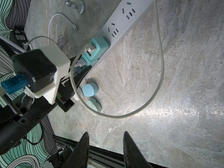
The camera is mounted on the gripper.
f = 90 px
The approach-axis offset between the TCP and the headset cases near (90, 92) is 8 in.
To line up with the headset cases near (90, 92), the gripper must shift left.
